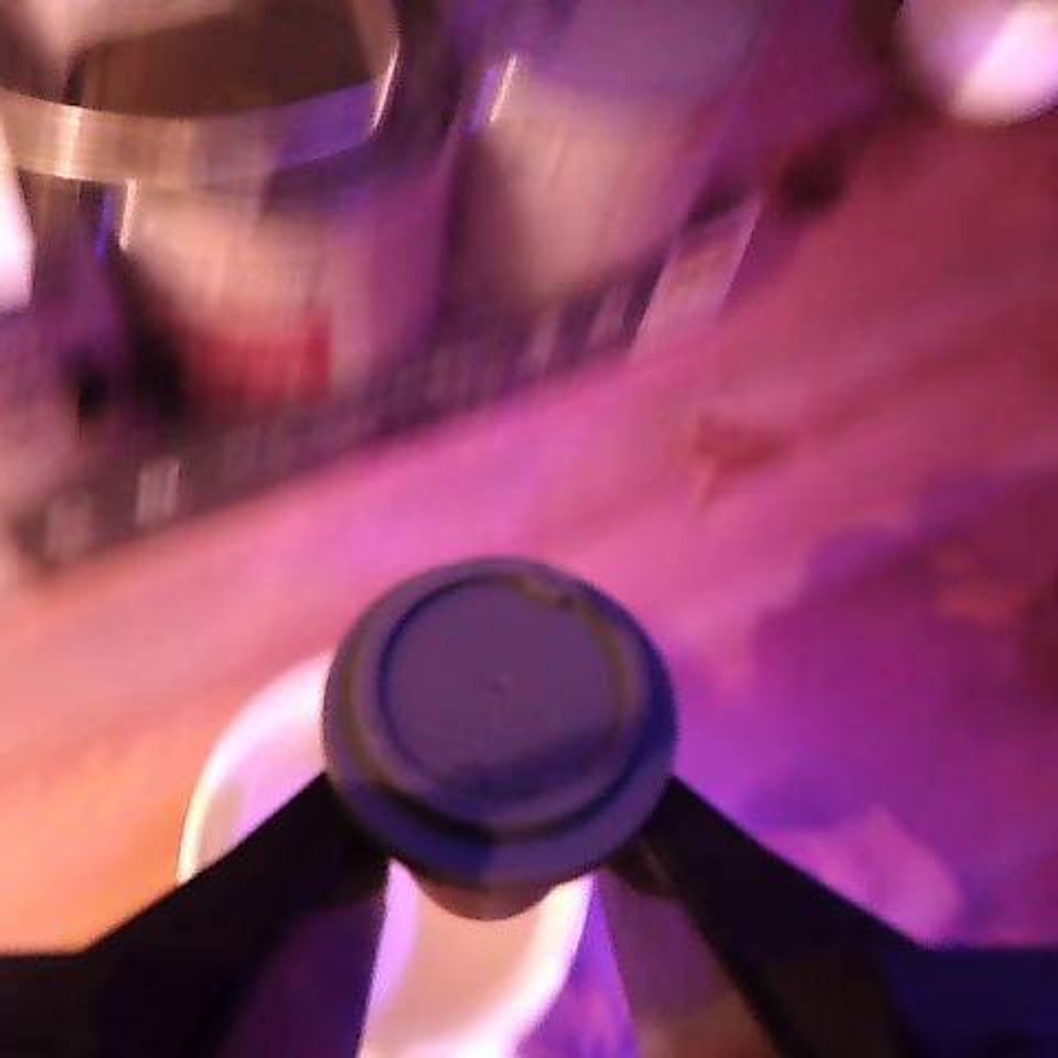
If a printed copy of the photo were rotated by 180 degrees twice, where would the coffee cup be, right or left? -> left
If the dark round coffee capsule at pixel (x=499, y=717) and the coffee cup swapped places, which way would the coffee cup have to move across the image, left or right? -> right
If the coffee cup were put where the dark round coffee capsule at pixel (x=499, y=717) is and the dark round coffee capsule at pixel (x=499, y=717) where the coffee cup is, would the dark round coffee capsule at pixel (x=499, y=717) be moving away from the camera? -> yes
If the coffee cup and the dark round coffee capsule at pixel (x=499, y=717) were towed in a line straight toward the camera, would the coffee cup be in front? -> no
